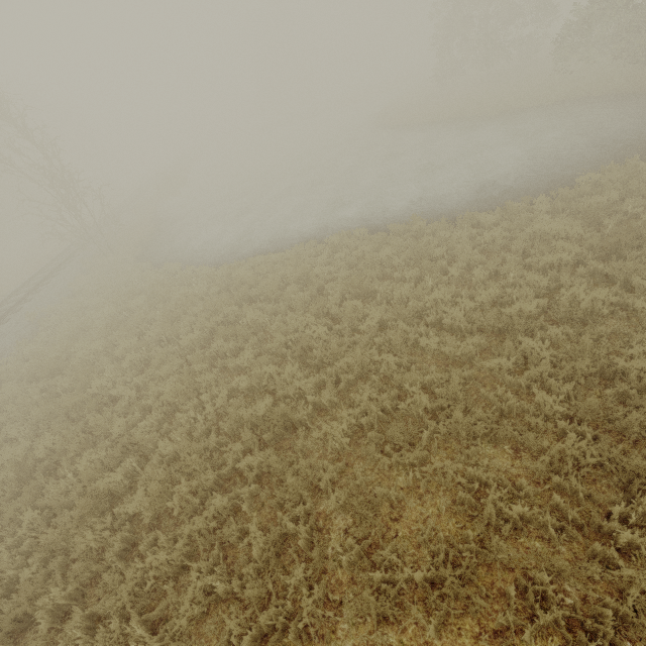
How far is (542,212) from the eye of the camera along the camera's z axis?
9.33 metres

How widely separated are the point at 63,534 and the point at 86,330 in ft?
31.7

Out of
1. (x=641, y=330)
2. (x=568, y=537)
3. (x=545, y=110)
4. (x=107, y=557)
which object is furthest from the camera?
(x=545, y=110)

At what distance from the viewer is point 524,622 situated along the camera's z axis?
3.55 meters

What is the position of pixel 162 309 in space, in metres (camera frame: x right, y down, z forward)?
(-5.91, -0.50, 11.85)

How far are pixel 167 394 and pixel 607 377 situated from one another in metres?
8.72

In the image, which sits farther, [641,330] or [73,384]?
[73,384]

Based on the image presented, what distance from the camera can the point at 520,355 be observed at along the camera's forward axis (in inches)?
227

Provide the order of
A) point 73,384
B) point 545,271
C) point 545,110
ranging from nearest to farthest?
point 545,271 → point 73,384 → point 545,110

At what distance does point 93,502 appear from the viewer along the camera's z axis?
5.90 meters

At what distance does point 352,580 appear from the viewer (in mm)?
4273

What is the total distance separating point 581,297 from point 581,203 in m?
4.39

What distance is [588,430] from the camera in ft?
15.1

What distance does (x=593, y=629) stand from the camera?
10.8ft

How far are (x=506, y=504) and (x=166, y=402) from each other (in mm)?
7001

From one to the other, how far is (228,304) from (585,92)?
76.2 feet

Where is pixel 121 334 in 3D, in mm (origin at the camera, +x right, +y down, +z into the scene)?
(-6809, 393, 10922)

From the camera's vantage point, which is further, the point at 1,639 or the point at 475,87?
the point at 475,87

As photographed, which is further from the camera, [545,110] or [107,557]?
[545,110]

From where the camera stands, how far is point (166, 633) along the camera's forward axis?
4.26m

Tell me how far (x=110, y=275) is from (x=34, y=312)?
3780 millimetres
